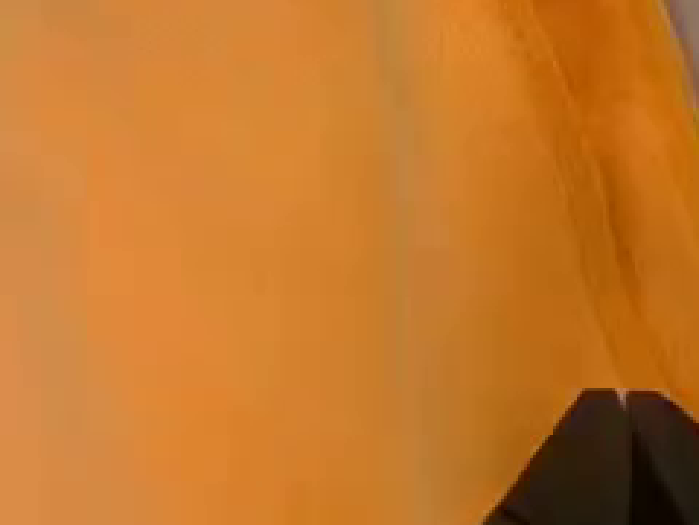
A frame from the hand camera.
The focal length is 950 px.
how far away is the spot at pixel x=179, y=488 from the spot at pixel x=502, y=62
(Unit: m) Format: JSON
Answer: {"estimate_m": 0.098}
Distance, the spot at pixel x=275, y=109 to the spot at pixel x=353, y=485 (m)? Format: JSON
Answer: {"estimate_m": 0.071}
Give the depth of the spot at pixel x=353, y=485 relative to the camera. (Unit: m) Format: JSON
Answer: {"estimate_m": 0.163}
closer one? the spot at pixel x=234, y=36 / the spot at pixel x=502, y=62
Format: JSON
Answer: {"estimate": "spot at pixel x=502, y=62"}
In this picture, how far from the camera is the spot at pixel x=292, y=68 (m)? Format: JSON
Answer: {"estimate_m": 0.183}
